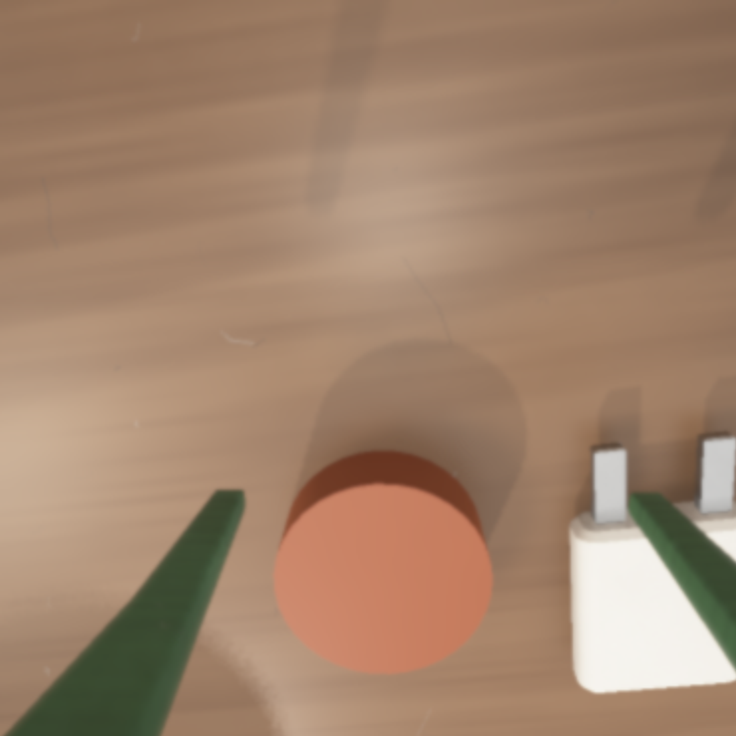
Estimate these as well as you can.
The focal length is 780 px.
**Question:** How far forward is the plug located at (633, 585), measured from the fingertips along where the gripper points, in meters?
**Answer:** 0.022 meters

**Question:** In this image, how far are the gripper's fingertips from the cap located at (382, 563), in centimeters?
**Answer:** 2.9 centimeters

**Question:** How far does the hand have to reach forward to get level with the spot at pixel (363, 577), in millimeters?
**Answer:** 17 millimeters

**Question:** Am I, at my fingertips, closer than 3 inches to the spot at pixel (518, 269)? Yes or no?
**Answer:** yes

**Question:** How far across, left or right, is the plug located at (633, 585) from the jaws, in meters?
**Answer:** right: 0.045 meters

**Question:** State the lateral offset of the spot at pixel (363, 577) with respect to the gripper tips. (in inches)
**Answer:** left: 0.5 inches

